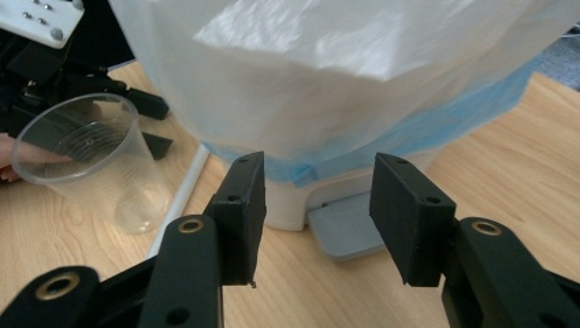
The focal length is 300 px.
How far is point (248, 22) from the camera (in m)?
0.074
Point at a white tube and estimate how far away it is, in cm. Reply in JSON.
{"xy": [199, 161], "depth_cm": 27.4}
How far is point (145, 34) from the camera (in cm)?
8.2
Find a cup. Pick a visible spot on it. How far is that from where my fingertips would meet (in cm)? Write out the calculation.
Where the fingertips would meet: pixel (313, 180), depth: about 11.2 cm
Cup: pixel (81, 153), depth: about 21.0 cm
Ahead = object depth - fingertip depth = 21.0 - 11.2 = 9.8 cm
Right of the fingertips: about -15.7 cm
Down from the fingertips: about -1.3 cm
Straight-line distance = sqrt(ahead^2 + right^2 + down^2) = sqrt(9.8^2 + (-15.7)^2 + (-1.3)^2) = 18.6 cm
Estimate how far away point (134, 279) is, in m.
0.062
